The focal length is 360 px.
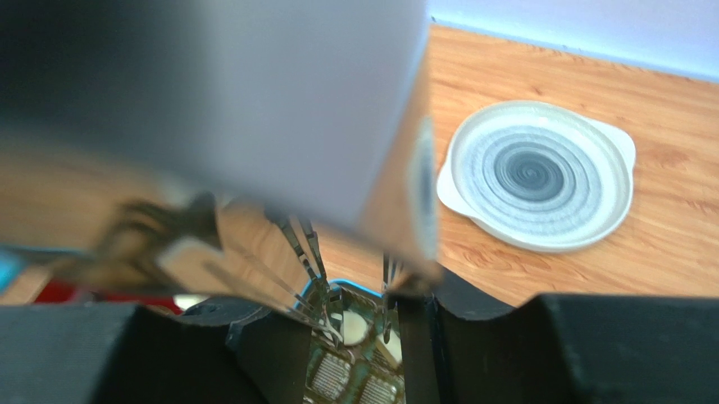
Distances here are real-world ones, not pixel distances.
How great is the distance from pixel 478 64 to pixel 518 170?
0.609 feet

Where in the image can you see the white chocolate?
[354,328]

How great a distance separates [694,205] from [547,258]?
0.172 metres

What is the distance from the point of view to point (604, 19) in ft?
1.599

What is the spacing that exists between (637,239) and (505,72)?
10.30 inches

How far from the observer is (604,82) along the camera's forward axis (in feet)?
1.533

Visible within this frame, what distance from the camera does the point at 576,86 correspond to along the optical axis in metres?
0.467

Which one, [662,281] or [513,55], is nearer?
[662,281]

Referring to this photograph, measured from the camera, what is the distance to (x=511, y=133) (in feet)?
1.381

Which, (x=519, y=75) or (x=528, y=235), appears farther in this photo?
(x=519, y=75)

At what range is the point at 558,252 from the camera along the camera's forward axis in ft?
1.151

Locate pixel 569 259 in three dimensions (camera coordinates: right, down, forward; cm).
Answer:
(21.1, 5.8, 35.3)

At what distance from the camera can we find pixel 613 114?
0.440 m

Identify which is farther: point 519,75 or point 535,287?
point 519,75

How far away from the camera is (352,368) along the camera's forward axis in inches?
11.18

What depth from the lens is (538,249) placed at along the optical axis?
0.351 meters

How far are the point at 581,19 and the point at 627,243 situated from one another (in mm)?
331

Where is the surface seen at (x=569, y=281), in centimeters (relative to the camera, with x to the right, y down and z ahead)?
(20.4, 7.7, 34.2)
